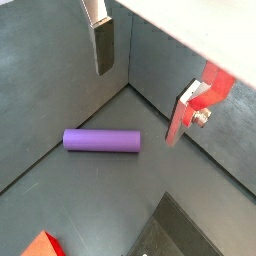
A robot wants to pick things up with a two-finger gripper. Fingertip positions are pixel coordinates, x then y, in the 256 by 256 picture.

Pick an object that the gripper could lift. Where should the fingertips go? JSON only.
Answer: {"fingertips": [[92, 124], [107, 167]]}

